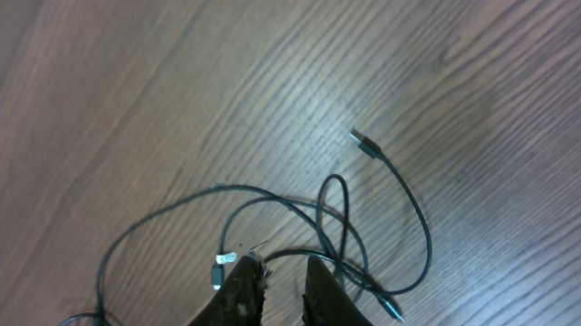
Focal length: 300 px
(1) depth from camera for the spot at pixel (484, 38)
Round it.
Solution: Roughly 23 cm.
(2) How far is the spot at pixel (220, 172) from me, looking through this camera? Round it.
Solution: It's 31 cm away.
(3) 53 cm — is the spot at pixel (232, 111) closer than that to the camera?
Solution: Yes.
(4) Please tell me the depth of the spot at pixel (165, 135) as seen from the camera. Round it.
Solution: It's roughly 32 cm from the lens.
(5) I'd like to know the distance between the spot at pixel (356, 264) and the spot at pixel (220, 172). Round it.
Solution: ~16 cm
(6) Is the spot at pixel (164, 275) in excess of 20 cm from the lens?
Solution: Yes.
